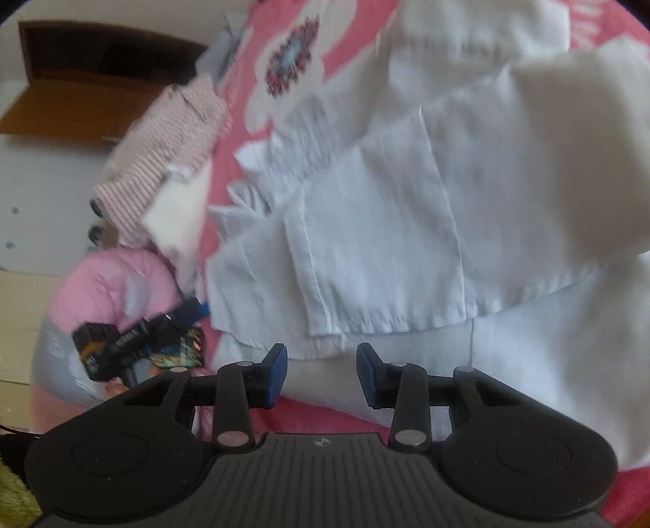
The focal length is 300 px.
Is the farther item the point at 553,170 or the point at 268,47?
the point at 268,47

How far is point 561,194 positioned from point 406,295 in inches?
4.00

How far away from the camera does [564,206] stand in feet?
0.320

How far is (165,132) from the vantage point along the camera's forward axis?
47.8 centimetres

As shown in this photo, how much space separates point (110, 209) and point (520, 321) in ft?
1.944

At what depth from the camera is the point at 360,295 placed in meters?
0.192

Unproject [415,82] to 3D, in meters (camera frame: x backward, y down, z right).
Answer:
(-0.149, -0.118, 0.056)

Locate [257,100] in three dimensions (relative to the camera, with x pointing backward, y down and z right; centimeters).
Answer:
(-39.0, -26.4, -9.7)

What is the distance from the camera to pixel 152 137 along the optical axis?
1.546 ft

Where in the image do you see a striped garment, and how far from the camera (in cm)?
(163, 150), 48.3 cm

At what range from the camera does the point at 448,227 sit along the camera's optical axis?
0.147 metres

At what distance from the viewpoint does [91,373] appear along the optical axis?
0.286 metres

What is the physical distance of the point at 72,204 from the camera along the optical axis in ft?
5.171

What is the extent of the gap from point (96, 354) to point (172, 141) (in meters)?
0.409

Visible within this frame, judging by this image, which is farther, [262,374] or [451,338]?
[451,338]

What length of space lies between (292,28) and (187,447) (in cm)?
50.5

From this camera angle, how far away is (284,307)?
0.264m

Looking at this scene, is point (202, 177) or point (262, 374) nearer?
point (262, 374)
